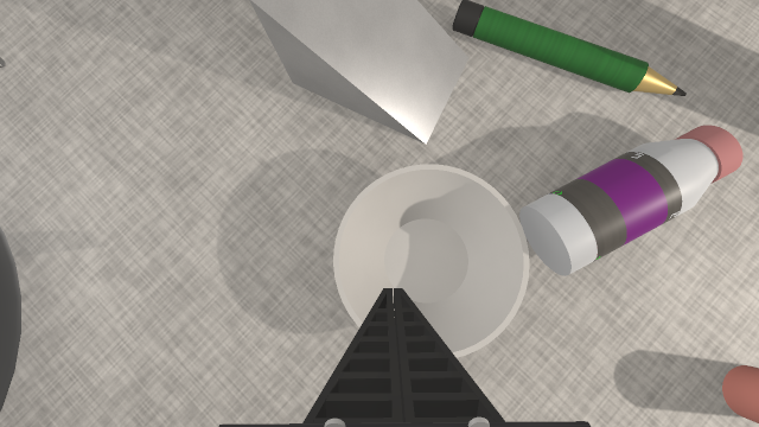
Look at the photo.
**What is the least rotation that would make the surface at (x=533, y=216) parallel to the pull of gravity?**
1 deg.

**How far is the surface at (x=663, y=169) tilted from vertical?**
75 deg.

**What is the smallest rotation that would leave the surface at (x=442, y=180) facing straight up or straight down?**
51 deg.

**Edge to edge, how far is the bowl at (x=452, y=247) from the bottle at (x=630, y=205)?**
0.9 cm.

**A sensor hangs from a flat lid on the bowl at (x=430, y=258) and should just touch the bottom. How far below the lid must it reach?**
2.6 cm.

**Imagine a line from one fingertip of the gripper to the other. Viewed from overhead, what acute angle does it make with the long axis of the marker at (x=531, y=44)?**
23 deg.

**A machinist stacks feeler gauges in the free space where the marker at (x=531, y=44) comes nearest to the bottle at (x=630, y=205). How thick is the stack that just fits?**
2.6 cm.

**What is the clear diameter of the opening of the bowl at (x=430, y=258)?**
9.5 cm.

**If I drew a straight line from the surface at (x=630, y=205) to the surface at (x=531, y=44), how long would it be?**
11.1 cm.

